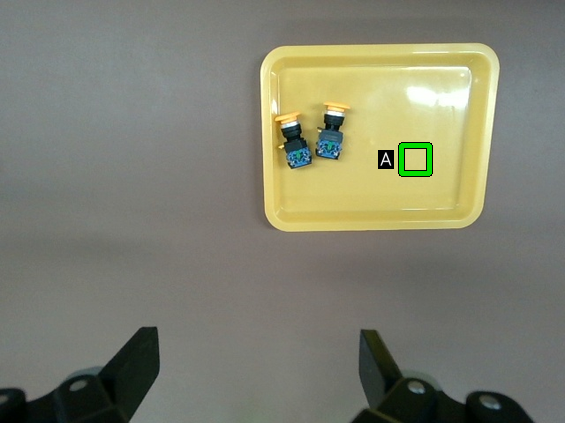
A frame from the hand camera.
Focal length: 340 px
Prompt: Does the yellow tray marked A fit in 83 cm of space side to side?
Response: Yes

